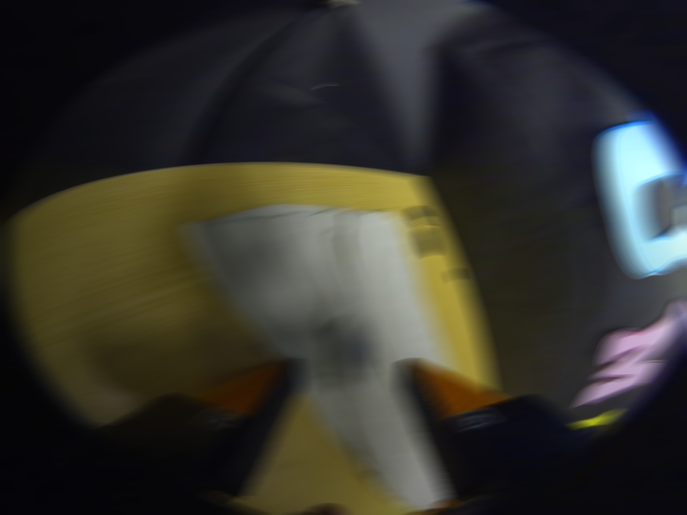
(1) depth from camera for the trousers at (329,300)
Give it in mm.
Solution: Somewhere near 174mm.
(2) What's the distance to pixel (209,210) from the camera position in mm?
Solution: Approximately 133mm.
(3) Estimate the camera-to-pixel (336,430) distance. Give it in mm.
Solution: Close to 129mm.
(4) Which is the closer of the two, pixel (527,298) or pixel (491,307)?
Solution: Pixel (527,298), I think.
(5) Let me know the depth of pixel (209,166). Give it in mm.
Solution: About 139mm.
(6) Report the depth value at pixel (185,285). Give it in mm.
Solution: The depth is 108mm.
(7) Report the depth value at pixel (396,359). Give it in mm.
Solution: 208mm from the camera.
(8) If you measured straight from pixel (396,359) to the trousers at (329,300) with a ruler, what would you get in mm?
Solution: Somewhere around 109mm.
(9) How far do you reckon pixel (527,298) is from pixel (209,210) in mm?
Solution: 541mm or so.
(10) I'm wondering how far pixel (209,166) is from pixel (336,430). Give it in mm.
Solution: The distance is about 248mm.
